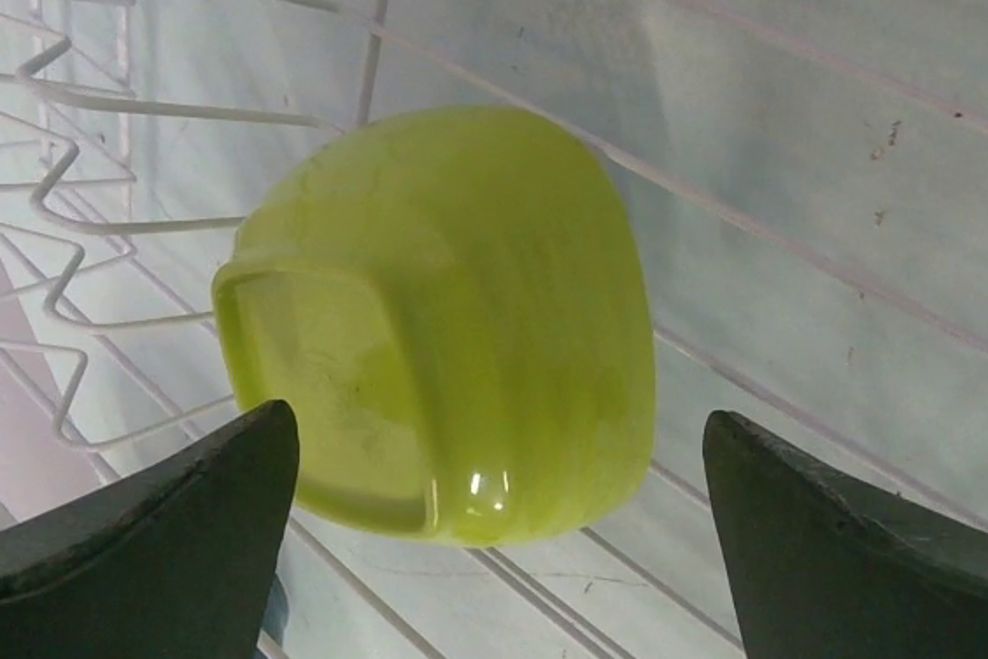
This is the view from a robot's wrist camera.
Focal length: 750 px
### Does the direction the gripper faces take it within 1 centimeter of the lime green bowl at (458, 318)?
No

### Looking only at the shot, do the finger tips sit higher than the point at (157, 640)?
Yes

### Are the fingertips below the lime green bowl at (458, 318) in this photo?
Yes

